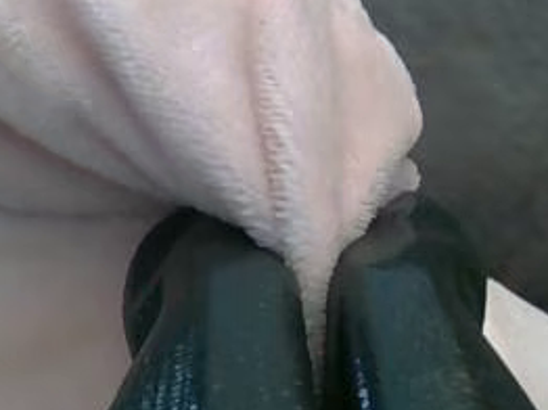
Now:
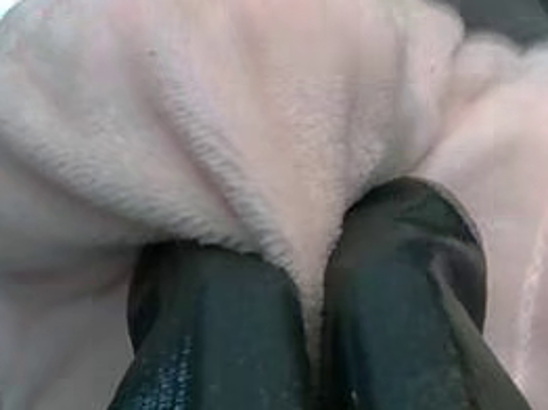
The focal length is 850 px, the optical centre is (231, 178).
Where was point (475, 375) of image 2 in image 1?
on the gripper
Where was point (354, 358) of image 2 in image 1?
on the gripper
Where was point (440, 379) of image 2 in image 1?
on the gripper
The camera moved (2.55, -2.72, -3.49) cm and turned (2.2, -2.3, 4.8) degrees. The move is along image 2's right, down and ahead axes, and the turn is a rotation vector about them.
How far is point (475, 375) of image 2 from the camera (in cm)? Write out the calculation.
Match in image 1: it moves with the camera, so can't triangulate
Estimated depth: about 6.3 cm
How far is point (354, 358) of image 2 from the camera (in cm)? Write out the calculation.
Match in image 1: it moves with the camera, so can't triangulate
Estimated depth: about 6.6 cm
